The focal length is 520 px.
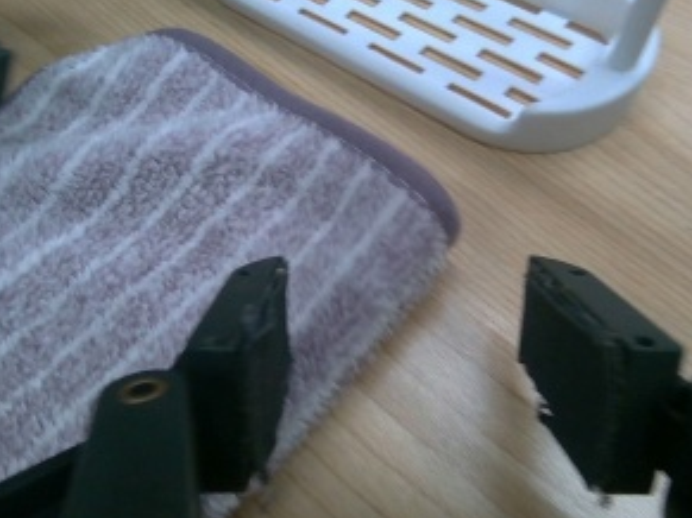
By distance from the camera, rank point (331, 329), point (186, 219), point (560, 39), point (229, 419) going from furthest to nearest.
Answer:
point (560, 39)
point (186, 219)
point (331, 329)
point (229, 419)

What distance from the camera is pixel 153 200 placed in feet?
0.453

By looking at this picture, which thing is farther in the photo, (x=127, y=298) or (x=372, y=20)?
(x=372, y=20)

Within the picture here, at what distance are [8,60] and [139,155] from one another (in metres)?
0.046

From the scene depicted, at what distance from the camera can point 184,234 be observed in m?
0.134

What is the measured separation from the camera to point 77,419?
11.7cm

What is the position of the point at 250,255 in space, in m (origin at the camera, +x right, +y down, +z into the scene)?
(-0.023, -0.001, 0.128)

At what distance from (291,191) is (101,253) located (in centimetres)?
5.2

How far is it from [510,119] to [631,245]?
4.7cm

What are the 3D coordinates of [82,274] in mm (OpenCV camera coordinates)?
(-66, 4, 131)

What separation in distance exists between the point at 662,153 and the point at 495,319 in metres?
0.070

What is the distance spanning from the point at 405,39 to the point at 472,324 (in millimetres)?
99

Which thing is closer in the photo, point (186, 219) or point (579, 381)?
point (579, 381)

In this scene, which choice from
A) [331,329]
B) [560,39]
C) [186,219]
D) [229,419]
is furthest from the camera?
[560,39]

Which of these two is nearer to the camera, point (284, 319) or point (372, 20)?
point (284, 319)

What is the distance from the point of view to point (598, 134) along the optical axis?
0.145 m

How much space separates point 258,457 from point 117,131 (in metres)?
0.111

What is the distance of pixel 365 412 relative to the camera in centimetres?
12.2

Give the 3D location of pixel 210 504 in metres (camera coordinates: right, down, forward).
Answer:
(-0.024, 0.044, 0.091)

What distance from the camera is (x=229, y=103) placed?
0.474 ft

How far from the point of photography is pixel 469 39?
0.549 feet

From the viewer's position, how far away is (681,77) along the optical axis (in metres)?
0.154

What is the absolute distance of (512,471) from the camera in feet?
0.369
